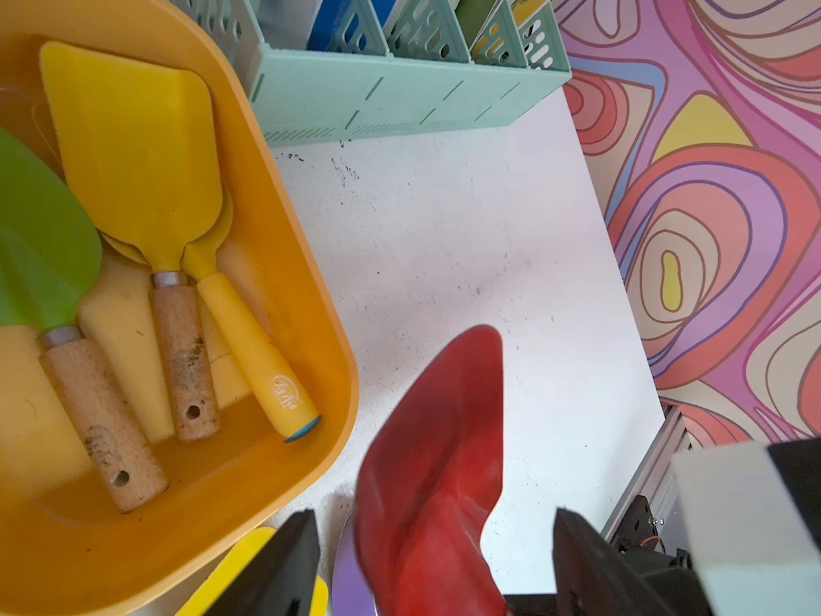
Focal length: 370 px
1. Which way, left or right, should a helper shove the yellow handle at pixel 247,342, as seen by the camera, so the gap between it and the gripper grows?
left
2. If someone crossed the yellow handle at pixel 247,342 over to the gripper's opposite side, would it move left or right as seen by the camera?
right
